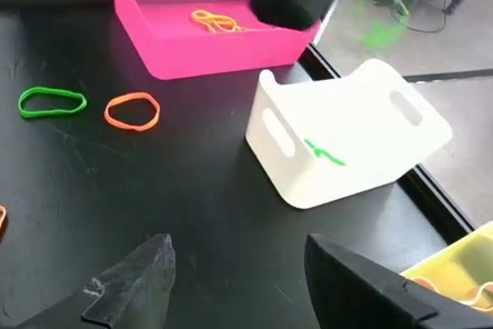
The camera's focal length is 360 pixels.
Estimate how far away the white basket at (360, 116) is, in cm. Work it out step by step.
Physical size ≈ 21.1 cm
Edge pixels: (252, 149), (420, 97)
Size in pixels = √((420 − 252)² + (149 − 97)²) = 176 px
Distance = focal length × physical size / size in pixels = 360 × 21.1 / 176 = 43.2 cm
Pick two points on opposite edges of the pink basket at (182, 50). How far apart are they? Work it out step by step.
Physical size ≈ 25.2 cm
Edge pixels: (129, 36), (313, 36)
Size in pixels = 313 − 129 = 184 px
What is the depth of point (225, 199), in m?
0.371
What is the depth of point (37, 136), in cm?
36.3
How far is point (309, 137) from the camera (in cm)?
44.0
